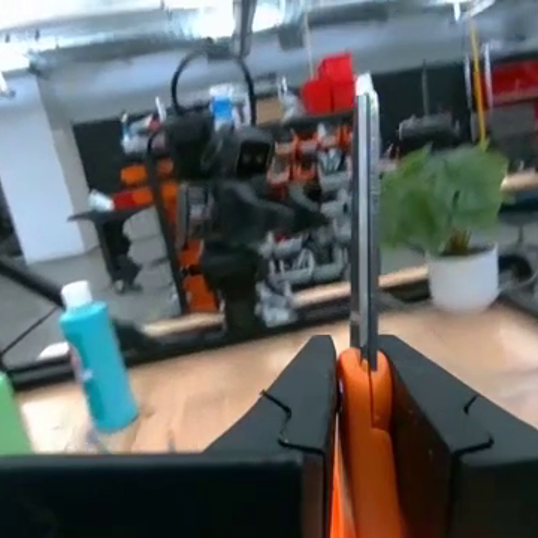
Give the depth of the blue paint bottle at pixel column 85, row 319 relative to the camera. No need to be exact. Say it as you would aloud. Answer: Fifty centimetres
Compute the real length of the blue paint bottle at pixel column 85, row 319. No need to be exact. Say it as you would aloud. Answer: Seventeen centimetres
